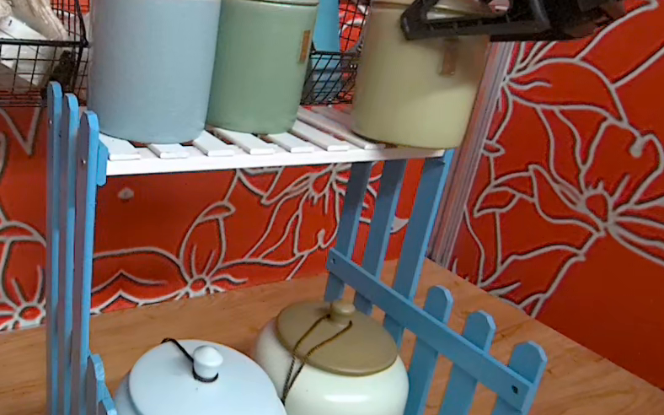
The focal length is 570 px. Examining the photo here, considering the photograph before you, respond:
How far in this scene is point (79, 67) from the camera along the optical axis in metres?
0.394

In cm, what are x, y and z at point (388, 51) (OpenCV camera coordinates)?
(3.1, -9.5, 39.9)

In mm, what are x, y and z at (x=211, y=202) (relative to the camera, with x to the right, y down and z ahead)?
(-157, -6, 724)

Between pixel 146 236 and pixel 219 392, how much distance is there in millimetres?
365

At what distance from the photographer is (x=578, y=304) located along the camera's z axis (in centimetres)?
94.6

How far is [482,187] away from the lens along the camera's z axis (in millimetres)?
1034

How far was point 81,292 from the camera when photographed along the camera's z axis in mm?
314

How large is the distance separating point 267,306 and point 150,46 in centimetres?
49.1

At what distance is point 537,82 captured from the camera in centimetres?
95.9

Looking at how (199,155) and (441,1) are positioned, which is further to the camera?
(441,1)

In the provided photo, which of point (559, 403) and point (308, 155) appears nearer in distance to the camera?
point (308, 155)

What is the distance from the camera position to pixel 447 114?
0.414m

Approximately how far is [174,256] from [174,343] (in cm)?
33.4

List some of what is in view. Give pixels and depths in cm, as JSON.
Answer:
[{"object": "green jar", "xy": [259, 52], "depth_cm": 36.2}, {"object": "blue-grey jar", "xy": [153, 63], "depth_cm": 30.3}, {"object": "small cream jar", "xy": [412, 88], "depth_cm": 40.3}, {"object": "big cream pot", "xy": [336, 413], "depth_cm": 44.0}]

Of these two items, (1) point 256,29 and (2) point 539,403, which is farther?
(2) point 539,403

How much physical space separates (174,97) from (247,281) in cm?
52.4

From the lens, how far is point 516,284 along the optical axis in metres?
1.008

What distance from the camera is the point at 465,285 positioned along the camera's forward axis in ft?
3.095
